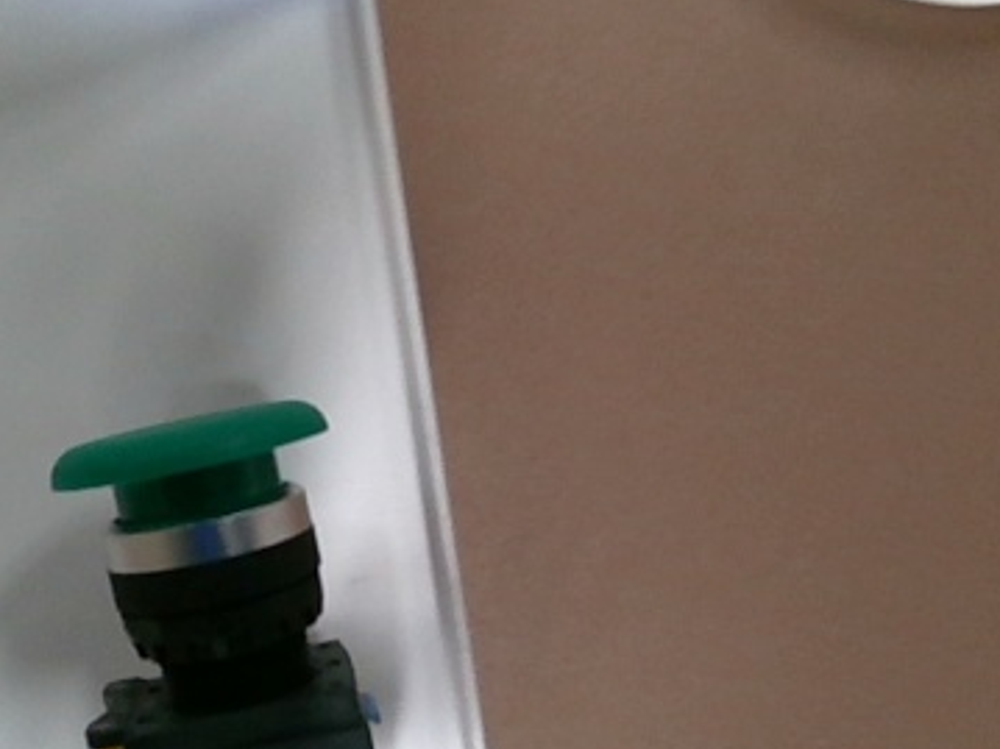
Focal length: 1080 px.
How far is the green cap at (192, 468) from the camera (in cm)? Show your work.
Physical span ≈ 1.3 cm
Endpoints: (182, 422), (204, 520)
Span in the image = √((204 - 182)² + (520 - 422)²) = 100 px
Depth = focal length × physical span / span in the image = 1080 × 1.3 / 100 = 14.0 cm
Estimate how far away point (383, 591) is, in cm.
19.9
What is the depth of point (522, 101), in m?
0.267
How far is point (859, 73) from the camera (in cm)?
27.9
